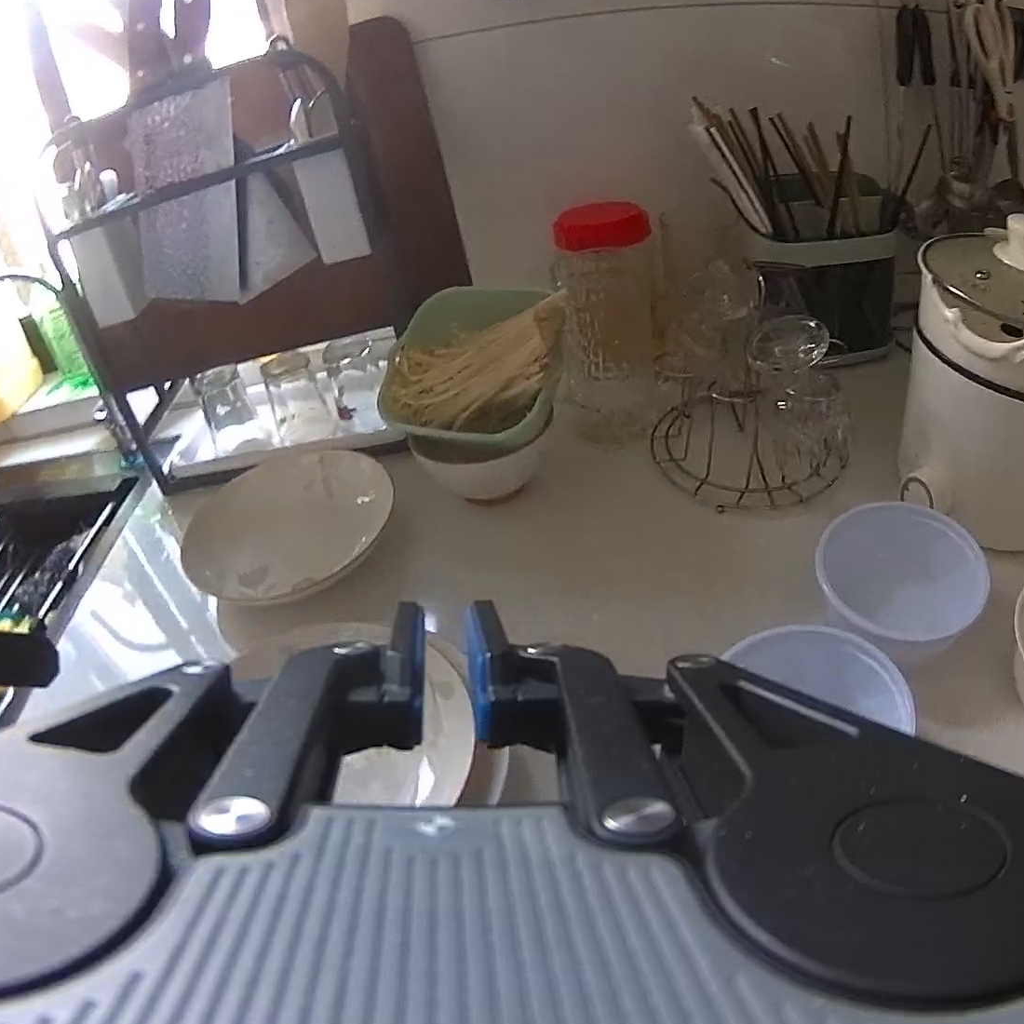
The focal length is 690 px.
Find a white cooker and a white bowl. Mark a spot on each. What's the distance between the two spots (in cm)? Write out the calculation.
White cooker: at (1014, 331), depth ≈ 30.2 cm
White bowl: at (279, 533), depth ≈ 59.2 cm
Difference in the image plane ≈ 50.8 cm
Depth difference = 59.2 - 30.2 = 29.0 cm
Total distance = sqrt(difference in the image plane^2 + depth difference^2) = sqrt(50.8^2 + 29.0^2) = 58.5 cm
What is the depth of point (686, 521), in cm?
49.6
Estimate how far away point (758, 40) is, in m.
0.539
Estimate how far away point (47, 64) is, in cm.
69.5
